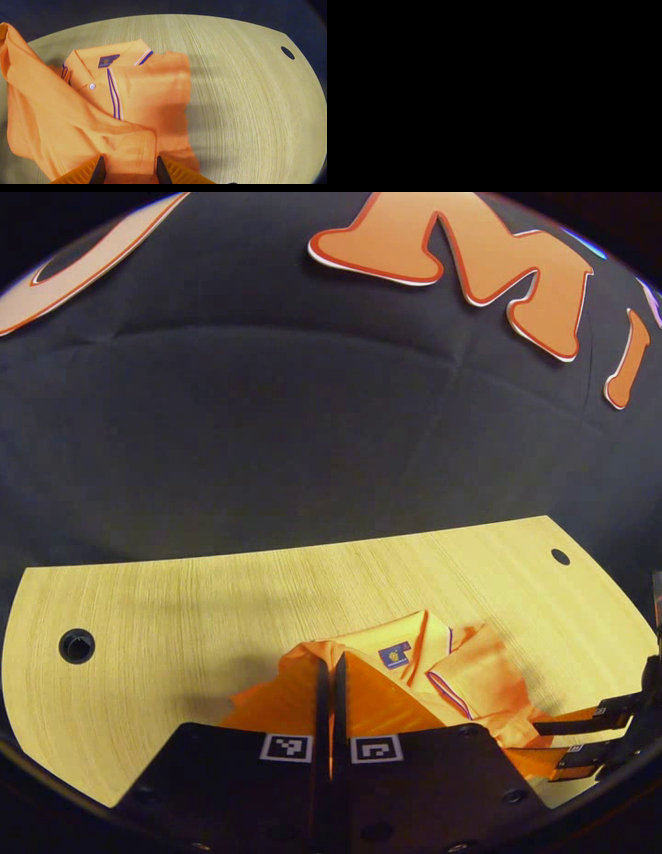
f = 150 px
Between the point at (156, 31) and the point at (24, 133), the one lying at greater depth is the point at (156, 31).
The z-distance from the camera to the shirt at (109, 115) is 171 mm.
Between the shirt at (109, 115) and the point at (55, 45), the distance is 311 mm.
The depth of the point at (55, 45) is 294 mm.
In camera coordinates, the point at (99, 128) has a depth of 155 mm.
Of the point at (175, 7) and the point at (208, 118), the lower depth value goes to the point at (208, 118).
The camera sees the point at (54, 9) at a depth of 262 mm.
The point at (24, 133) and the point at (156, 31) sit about 341 mm from each other.
